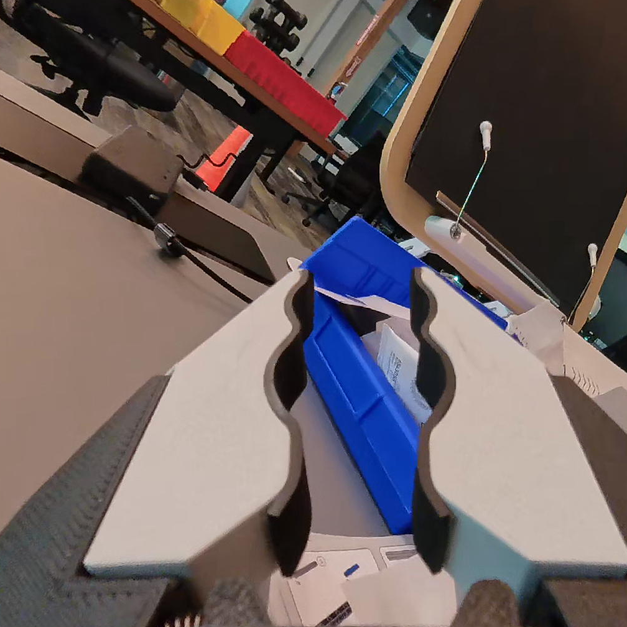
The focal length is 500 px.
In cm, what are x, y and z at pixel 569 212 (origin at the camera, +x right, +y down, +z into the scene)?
(26.3, -10.0, 48.3)

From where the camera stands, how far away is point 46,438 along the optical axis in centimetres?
18.7

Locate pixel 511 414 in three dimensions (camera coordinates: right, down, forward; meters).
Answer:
(0.035, 0.018, 0.082)

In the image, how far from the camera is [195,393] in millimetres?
93

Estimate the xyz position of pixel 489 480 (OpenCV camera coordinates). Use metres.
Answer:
(0.027, 0.025, 0.071)

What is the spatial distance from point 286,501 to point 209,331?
0.842 ft

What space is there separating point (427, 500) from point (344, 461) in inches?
9.23

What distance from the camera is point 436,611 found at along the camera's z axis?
21.6 centimetres

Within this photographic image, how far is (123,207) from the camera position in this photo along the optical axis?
393 millimetres

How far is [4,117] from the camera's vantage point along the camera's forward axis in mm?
384

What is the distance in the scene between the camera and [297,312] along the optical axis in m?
0.12

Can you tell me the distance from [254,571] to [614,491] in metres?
0.05

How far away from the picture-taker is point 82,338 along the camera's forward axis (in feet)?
0.80

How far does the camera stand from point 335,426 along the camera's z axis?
32.1 cm

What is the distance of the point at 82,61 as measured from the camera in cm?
200.4
